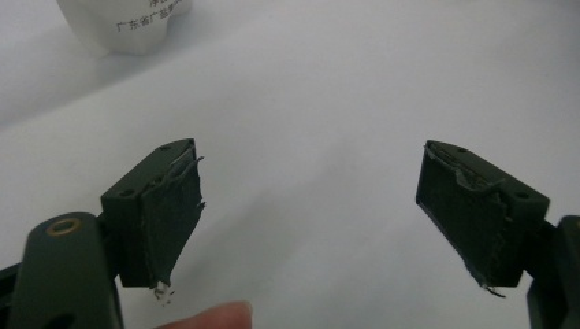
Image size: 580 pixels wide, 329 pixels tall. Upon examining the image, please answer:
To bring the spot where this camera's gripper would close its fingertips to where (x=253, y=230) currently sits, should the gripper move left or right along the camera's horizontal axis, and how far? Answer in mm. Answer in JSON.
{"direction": "left", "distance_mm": 21}

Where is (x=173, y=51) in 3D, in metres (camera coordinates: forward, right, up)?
(0.178, -0.071, 0.068)

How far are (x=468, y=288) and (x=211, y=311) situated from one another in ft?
0.37

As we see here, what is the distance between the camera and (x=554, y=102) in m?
0.20

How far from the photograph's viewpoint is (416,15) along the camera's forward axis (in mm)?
226

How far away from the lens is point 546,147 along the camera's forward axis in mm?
179

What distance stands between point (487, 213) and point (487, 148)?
12.2cm

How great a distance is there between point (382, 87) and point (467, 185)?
0.12 m

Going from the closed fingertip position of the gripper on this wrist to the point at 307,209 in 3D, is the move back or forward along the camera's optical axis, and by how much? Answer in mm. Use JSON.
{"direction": "forward", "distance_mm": 34}

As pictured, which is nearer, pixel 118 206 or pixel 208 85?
pixel 118 206

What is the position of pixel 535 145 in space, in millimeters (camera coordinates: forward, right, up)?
(179, 149, 11)

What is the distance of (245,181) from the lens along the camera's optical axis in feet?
0.47

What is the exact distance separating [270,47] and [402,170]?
0.11 meters

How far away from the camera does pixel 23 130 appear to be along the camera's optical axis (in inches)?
5.62

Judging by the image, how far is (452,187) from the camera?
0.278ft

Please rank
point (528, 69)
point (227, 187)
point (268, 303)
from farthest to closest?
point (528, 69), point (227, 187), point (268, 303)

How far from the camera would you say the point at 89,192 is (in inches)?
5.22

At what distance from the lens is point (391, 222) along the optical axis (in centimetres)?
14.4

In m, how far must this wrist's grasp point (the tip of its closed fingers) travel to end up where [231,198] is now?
0.05

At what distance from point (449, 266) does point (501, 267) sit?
0.238 ft

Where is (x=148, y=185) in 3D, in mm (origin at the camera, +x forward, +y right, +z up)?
(72, -34, -5)

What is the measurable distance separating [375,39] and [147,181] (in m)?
0.19

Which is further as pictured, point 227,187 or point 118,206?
point 227,187

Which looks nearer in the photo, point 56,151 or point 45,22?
point 56,151

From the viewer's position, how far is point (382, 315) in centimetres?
12.4

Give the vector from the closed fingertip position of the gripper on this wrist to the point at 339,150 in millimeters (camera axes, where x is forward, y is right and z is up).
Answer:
(52, 22, 3)

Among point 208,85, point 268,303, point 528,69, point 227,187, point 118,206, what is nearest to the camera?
point 118,206
